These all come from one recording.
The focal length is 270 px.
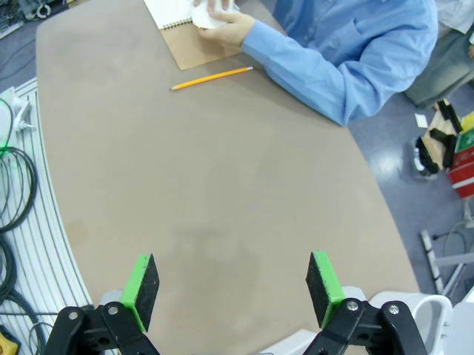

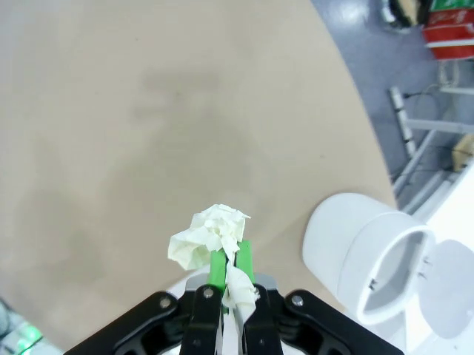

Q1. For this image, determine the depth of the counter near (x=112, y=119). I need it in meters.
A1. 0.259

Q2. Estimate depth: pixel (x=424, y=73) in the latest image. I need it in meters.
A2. 1.443

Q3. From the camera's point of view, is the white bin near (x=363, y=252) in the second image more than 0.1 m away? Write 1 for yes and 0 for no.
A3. 1

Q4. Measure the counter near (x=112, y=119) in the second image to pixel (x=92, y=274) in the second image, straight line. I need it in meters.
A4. 0.194

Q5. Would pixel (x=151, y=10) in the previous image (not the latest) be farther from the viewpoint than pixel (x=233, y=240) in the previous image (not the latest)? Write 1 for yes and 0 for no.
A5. 1

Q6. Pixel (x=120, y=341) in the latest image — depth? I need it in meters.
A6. 0.073

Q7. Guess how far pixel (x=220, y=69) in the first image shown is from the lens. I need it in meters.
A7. 0.527

